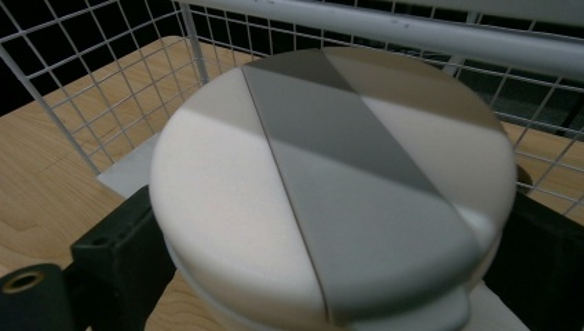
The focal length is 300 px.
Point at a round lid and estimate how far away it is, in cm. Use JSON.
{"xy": [334, 175], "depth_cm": 6.0}
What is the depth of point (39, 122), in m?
0.374
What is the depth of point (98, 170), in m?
0.280
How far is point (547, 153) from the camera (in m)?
0.286
